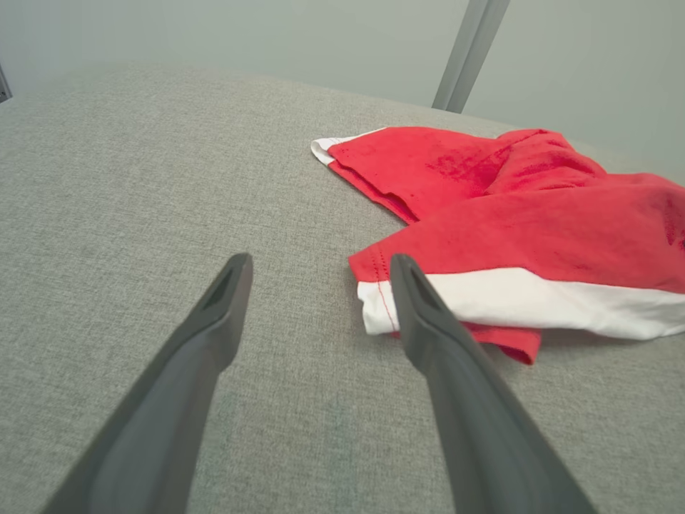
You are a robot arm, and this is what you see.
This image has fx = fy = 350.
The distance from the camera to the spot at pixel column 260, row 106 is 31.8 cm.
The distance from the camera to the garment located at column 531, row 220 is 19.8 cm.
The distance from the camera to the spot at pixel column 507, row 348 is 17.6 cm.
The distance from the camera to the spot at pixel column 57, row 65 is 65.8 cm.
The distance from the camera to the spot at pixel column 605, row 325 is 19.1 cm.
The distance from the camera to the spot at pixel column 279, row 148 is 26.8 cm.
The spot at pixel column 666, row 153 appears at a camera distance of 78.9 cm.
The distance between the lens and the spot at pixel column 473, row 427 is 6.4 cm.
